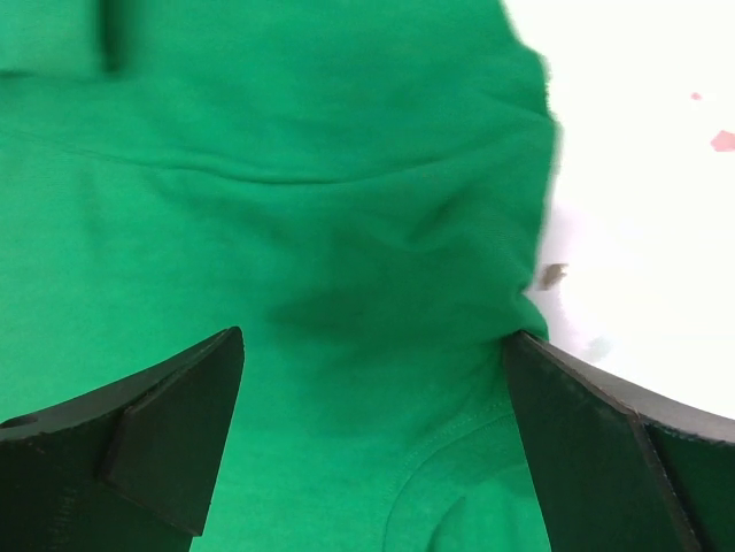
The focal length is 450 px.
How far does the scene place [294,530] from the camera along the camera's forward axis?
7.49 inches

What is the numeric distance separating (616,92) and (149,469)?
0.479 ft

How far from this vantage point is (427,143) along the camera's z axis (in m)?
0.133

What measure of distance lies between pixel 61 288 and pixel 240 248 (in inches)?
3.40

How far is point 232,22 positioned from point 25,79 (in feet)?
0.274

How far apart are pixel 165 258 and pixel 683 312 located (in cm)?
17.9

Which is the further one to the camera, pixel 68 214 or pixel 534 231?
pixel 68 214

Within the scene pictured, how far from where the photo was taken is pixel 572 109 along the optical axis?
0.126 metres

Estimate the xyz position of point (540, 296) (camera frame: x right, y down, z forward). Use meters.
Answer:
(0.053, 0.004, 0.146)

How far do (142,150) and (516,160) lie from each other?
126 millimetres

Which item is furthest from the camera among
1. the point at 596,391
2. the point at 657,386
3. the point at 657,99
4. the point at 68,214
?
the point at 68,214

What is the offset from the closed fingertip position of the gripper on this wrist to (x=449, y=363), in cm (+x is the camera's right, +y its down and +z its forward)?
(2.6, 1.0, 0.5)

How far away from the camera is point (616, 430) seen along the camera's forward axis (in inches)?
3.12

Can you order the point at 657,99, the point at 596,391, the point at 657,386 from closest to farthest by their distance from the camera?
1. the point at 596,391
2. the point at 657,99
3. the point at 657,386

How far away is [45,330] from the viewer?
191mm

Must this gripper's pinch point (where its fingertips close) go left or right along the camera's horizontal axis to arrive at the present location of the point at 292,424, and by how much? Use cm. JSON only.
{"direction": "left", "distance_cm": 3.2}

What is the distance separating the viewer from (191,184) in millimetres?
156

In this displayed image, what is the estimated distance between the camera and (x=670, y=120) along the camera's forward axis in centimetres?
12.3

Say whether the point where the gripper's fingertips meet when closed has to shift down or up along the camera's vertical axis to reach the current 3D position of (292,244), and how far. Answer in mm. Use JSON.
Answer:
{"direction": "up", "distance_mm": 31}

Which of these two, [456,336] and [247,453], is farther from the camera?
[247,453]

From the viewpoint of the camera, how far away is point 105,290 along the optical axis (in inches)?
7.05

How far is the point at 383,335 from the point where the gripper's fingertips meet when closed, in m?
0.006

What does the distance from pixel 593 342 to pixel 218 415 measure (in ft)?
0.392

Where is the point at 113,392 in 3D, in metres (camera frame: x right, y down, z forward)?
(-0.053, 0.022, 0.089)

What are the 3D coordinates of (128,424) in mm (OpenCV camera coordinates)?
(-44, 25, 80)

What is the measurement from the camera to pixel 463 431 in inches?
6.34
